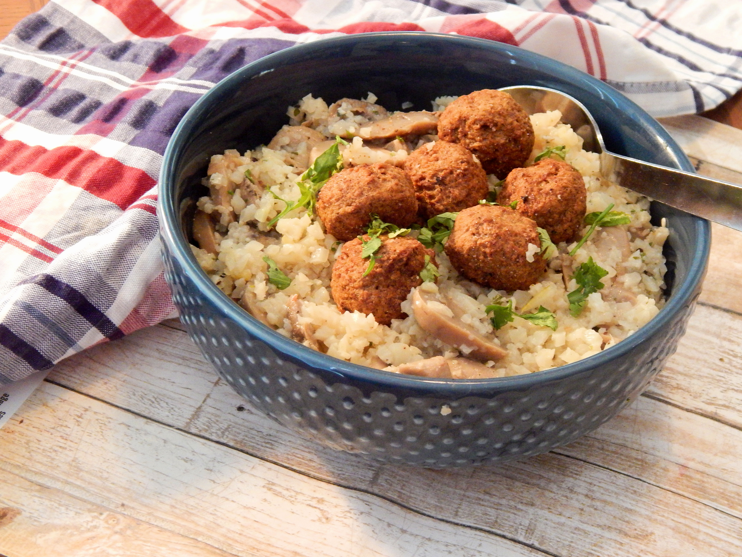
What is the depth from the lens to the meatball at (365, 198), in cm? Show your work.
Opposite edges: (316, 212), (414, 189)
Real span parallel to the image plane ≈ 3.0 cm
Span in pixels = sqrt((414 - 316)^2 + (212 - 189)^2) = 101 px
Focal length ≈ 1630 px
Distance = focal length * real span / span in pixels = 1630 * 3.0 / 101 = 48.4 cm
